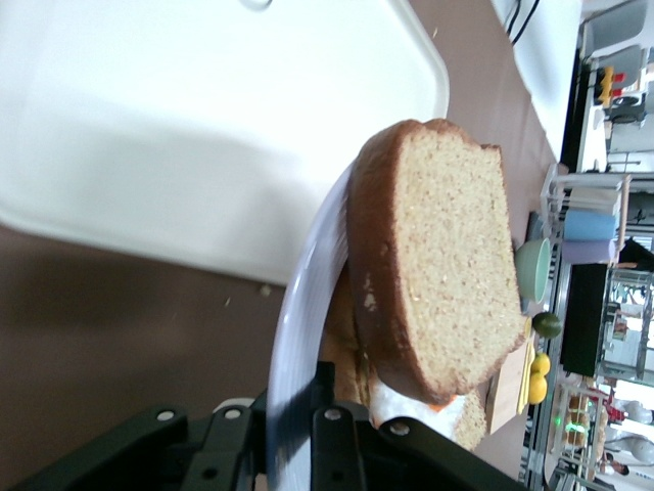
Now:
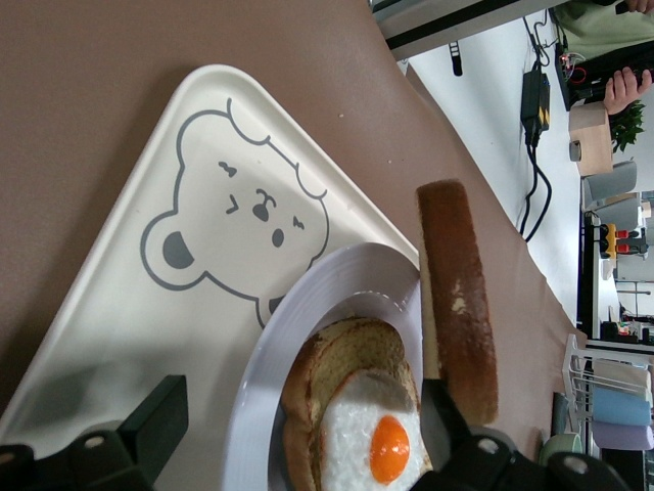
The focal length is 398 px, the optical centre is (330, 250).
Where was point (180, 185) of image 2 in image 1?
out of view
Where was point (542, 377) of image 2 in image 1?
[519, 192]
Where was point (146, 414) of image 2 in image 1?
on the gripper
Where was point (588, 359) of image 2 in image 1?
[565, 184]
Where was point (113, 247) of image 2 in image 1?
out of view
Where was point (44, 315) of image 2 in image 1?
out of view
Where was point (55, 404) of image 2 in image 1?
out of view
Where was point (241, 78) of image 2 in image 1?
out of view
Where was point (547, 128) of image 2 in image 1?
out of view
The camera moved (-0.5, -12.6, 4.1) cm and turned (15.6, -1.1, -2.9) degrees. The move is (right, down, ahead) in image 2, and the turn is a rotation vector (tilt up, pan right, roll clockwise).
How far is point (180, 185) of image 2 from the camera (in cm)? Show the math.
Match in image 1: out of view, so can't triangulate
Estimated depth ~ 18.1 cm
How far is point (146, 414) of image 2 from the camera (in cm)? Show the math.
Match in image 1: it moves with the camera, so can't triangulate
Estimated depth ~ 12.1 cm
